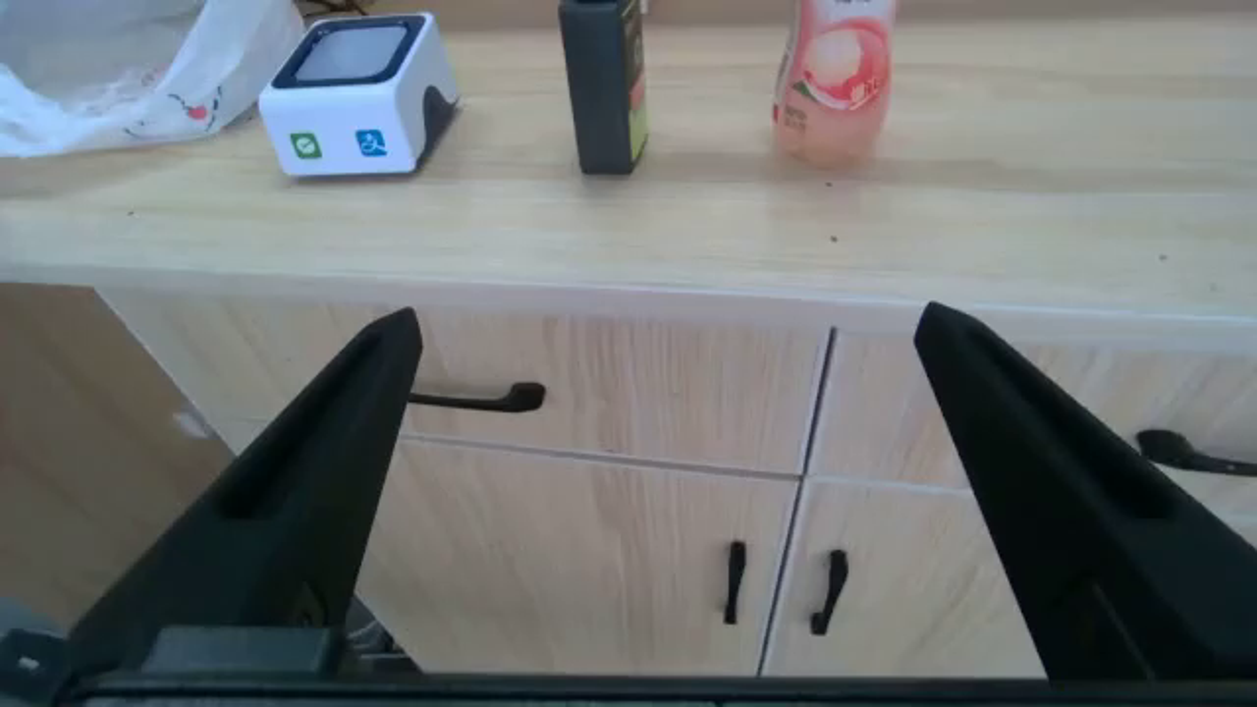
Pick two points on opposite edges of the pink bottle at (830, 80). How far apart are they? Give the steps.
Physical span ≈ 6.3 cm
Opposite edges: (777, 75), (891, 86)
Span in the image = sqrt((891 - 777)^2 + (86 - 75)^2) = 115 px
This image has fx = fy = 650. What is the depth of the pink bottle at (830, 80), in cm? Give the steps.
Depth = focal length * physical span / span in the image = 650 * 6.3 / 115 = 35.6 cm
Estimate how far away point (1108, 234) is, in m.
0.34
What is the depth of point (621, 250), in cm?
36.0
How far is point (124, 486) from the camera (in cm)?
120.4
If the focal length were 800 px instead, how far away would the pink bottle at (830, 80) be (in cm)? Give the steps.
Depth = focal length * physical span / span in the image = 800 * 6.3 / 115 = 43.8 cm
